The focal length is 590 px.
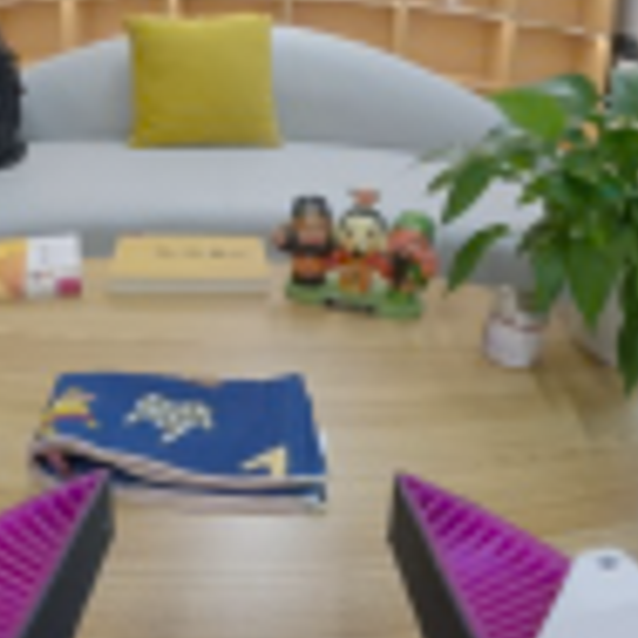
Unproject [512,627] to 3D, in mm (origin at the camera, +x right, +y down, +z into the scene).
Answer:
(36, 56, 92)

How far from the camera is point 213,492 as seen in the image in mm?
463

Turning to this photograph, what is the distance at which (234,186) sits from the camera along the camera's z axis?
1.250m

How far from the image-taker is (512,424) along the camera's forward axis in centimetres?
57.2

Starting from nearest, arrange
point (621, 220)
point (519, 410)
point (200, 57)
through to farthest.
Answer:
point (621, 220) → point (519, 410) → point (200, 57)

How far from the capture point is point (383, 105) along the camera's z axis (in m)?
1.645

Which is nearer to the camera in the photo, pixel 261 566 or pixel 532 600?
pixel 532 600

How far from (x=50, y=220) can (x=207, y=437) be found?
75.4 cm

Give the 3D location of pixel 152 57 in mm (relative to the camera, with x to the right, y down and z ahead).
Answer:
(-434, -690, 1423)

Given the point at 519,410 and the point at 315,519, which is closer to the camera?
the point at 315,519

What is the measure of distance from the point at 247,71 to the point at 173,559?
138.0 centimetres

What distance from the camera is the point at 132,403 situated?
1.700ft

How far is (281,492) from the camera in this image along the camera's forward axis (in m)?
0.469

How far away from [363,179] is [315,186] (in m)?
0.141

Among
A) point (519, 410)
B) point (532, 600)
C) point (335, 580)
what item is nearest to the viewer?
point (532, 600)

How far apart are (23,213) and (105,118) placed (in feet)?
1.929

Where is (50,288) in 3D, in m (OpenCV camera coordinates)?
(-0.332, -0.033, 0.687)

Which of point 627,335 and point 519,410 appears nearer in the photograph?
point 627,335

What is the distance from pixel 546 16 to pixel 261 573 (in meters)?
3.299

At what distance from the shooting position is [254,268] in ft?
2.503

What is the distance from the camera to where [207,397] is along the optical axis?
54.4 cm

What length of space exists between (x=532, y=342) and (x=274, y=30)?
1338mm

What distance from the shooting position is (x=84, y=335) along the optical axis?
0.630 m
